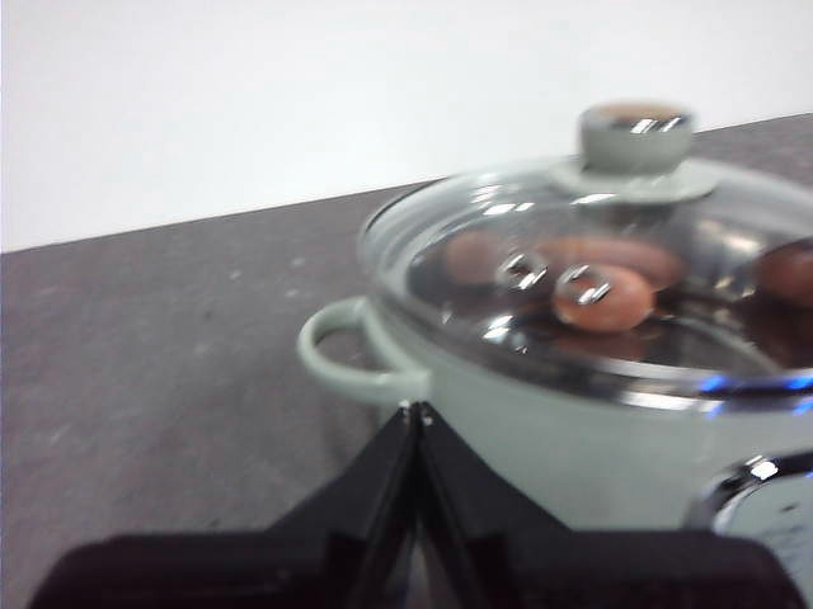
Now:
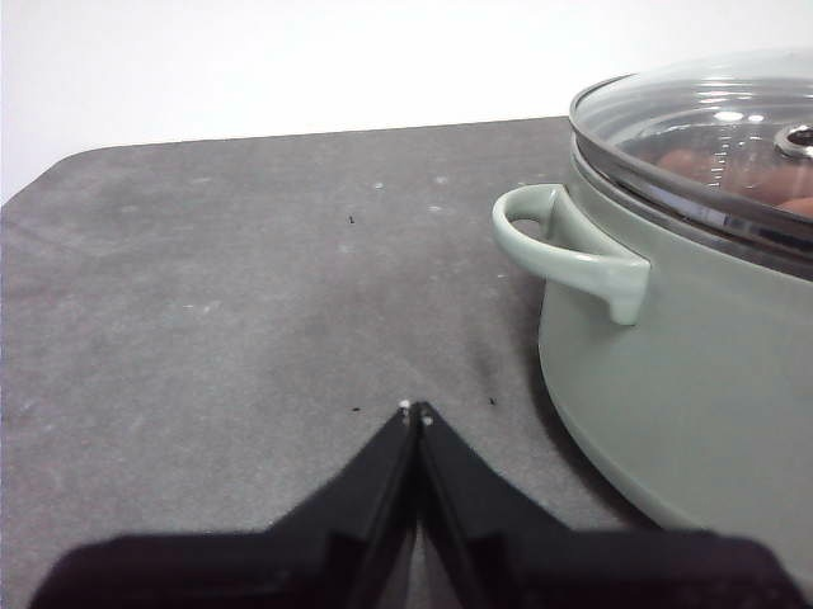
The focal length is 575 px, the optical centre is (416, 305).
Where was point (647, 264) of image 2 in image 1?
[427, 374]
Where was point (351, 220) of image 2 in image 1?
[208, 316]
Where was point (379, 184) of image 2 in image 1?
[236, 274]
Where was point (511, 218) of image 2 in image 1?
[320, 337]
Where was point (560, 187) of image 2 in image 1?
[366, 298]
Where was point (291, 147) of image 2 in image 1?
[145, 242]
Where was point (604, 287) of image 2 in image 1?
[391, 400]
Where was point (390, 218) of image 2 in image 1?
[248, 310]
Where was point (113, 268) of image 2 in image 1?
out of view
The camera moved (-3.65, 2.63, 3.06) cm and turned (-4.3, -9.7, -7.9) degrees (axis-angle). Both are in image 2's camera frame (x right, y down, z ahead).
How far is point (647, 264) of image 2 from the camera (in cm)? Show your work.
In image 1: (427, 374)
Lens distortion: small
Without the rotation = (427, 374) rotated by (4.3, 9.7, 7.9) degrees = (518, 339)
Disparity in x = 518 - 647 = -129 px
Pixels from centre = 518 - 416 = 102 px
Depth = (focal length × move right - pixels from centre × move ahead) / disparity = (575 × (-3.65) - 102 × 3.06) / (-129) = (-2098.75 - 312.12) / (-129) = -2410.87 / (-129) = 18.7 cm
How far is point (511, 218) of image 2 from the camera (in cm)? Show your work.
In image 1: (320, 337)
Lens distortion: small
Without the rotation = (320, 337) rotated by (4.3, 9.7, 7.9) degrees = (418, 287)
Disparity in x = 418 - 511 = -93 px
Pixels from centre = 418 - 416 = 2 px
Depth = (focal length × move right - pixels from centre × move ahead) / disparity = (575 × (-3.65) - 2 × 3.06) / (-93) = (-2098.75 - 6.12) / (-93) = -2104.87 / (-93) = 22.6 cm
